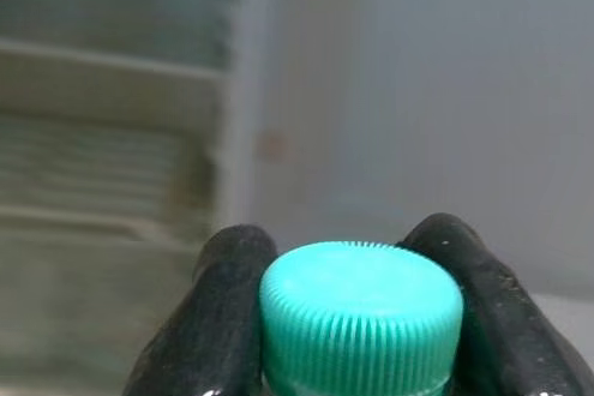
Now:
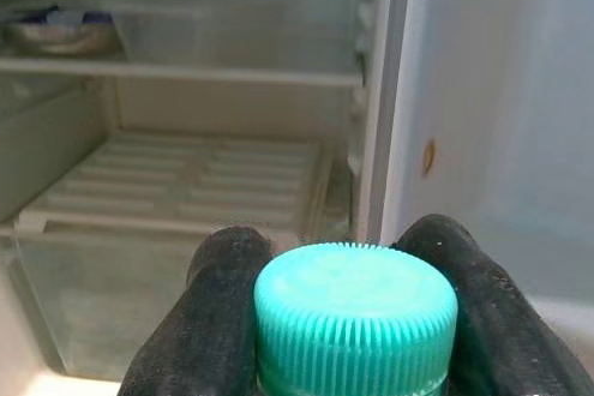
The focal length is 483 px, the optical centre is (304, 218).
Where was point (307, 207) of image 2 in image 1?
[169, 195]
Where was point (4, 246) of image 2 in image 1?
out of view
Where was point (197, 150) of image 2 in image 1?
[50, 135]
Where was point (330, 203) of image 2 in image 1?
[192, 192]
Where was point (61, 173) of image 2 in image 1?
out of view
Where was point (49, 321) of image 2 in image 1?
out of view
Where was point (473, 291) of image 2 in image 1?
on the gripper
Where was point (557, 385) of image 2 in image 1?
on the gripper
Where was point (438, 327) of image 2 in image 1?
on the gripper
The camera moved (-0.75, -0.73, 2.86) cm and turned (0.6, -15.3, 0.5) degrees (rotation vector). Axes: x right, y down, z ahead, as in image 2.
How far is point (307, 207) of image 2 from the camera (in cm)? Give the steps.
Match in image 1: (169, 195)
Lens distortion: small
Corrected for the turn = (169, 195) rotated by (-0.6, 15.3, -0.5) degrees = (301, 201)
Shift in x = 301 − 307 = -6 px, too small to triangulate
Estimated depth ≈ 54.7 cm
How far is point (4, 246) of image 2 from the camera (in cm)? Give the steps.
Match in image 1: out of view, so can't triangulate
Estimated depth ≈ 56.8 cm
